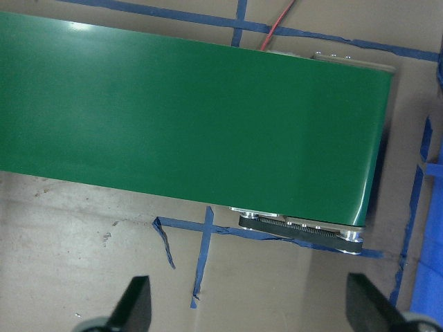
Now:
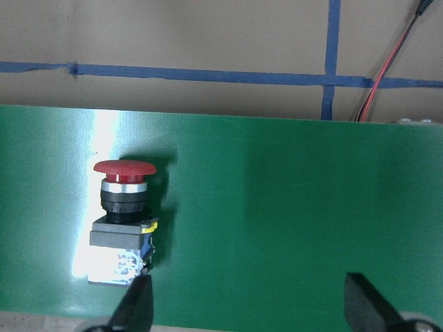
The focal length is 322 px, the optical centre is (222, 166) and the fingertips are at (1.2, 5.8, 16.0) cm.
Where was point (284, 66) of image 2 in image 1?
[205, 9]
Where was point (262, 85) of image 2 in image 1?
[186, 22]
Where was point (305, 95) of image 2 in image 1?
[219, 34]
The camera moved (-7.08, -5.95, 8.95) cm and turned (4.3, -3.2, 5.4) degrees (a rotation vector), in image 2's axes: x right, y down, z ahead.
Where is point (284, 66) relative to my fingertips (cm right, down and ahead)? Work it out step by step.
Match in image 1: (205, 9)
Lens distortion: small
With the camera's turn undone = (205, 9) rotated by (-4.3, 3.2, -5.4) degrees = (210, 40)
Shift in x = 210 - 284 = -74 px
Pixels from centre = 210 - 222 = -12 px
Depth = (focal length * move right - pixels from centre * move ahead) / shift = (322 * (-7.08) - (-12) * 8.95) / (-74) = (-2279.76 - (-107.4)) / (-74) = -2172.36 / (-74) = 29.4 cm
Right of the camera = (x - centre x) * depth / focal length = (284 - 222) * 29.4 / 322 = 5.7 cm
Down from the camera = (y - centre y) * depth / focal length = (66 - 166) * 29.4 / 322 = -9.1 cm
From the fingertips = (right, down, depth) - fingertips = (5.7, -9.1, 29.4) - (1.2, 5.8, 16.0) = (4.5, -14.9, 13.4) cm
Between the fingers? no
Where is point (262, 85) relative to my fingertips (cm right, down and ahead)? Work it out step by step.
Match in image 1: (186, 22)
Lens distortion: small
With the camera's turn undone = (186, 22) rotated by (-4.3, 3.2, -5.4) degrees = (193, 54)
Shift in x = 193 - 262 = -69 px
Pixels from centre = 193 - 222 = -29 px
Depth = (focal length * move right - pixels from centre * move ahead) / shift = (322 * (-7.08) - (-29) * 8.95) / (-69) = (-2279.76 - (-259.55)) / (-69) = -2020.21 / (-69) = 29.3 cm
Right of the camera = (x - centre x) * depth / focal length = (262 - 222) * 29.3 / 322 = 3.6 cm
Down from the camera = (y - centre y) * depth / focal length = (85 - 166) * 29.3 / 322 = -7.4 cm
From the fingertips = (right, down, depth) - fingertips = (3.6, -7.4, 29.3) - (1.2, 5.8, 16.0) = (2.4, -13.2, 13.3) cm
Between the fingers? no
